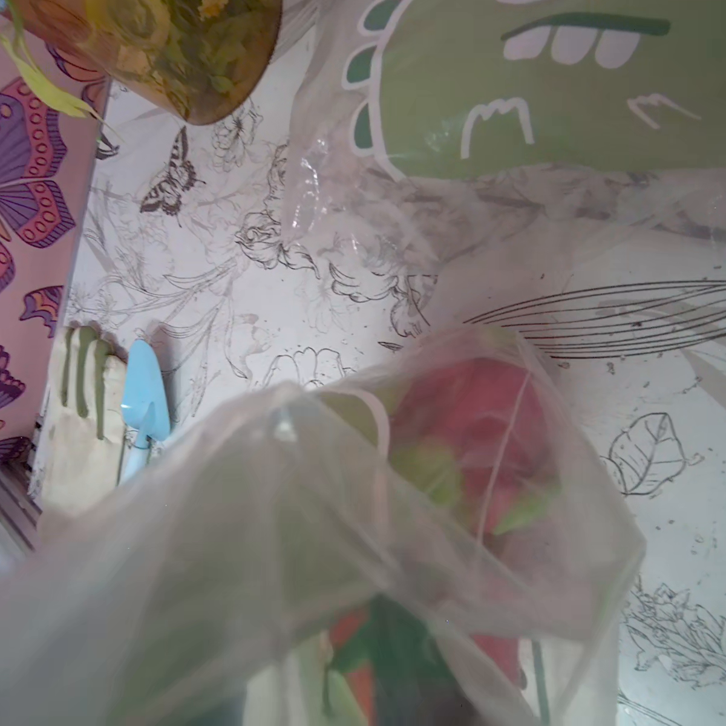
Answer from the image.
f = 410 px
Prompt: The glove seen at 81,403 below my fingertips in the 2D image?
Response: No.

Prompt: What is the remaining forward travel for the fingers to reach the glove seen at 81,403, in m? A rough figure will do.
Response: 0.31 metres ahead.

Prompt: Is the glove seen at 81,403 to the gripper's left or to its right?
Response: Left, judging by the image.

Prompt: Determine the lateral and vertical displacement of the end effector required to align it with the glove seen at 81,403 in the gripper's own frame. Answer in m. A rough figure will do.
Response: Shift 0.25 metres left and 0.15 metres down.

